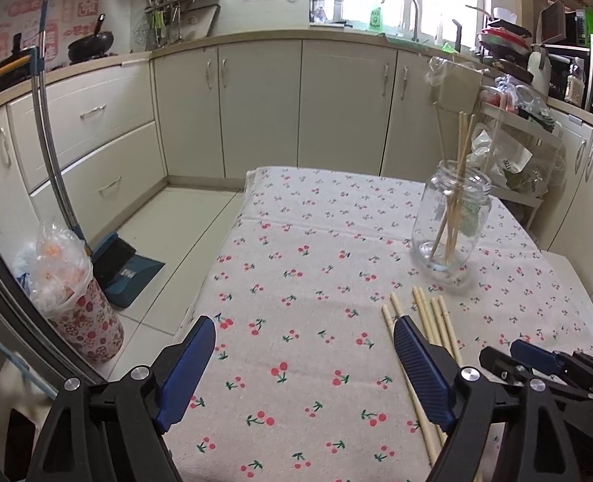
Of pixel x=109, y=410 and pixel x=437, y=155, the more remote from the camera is pixel x=437, y=155.
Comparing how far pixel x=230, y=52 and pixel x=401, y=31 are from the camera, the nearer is pixel x=230, y=52.
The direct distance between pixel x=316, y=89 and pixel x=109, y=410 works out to 112.2 cm.
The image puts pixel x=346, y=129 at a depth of 102.7 cm.
